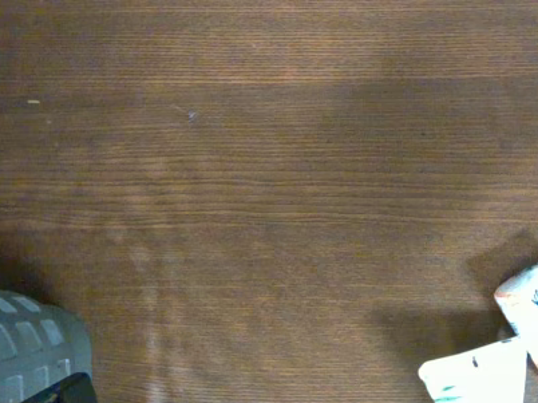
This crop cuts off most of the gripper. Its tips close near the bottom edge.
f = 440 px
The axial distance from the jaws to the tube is 130 millimeters.
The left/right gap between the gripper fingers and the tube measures 95 millimeters to the right.
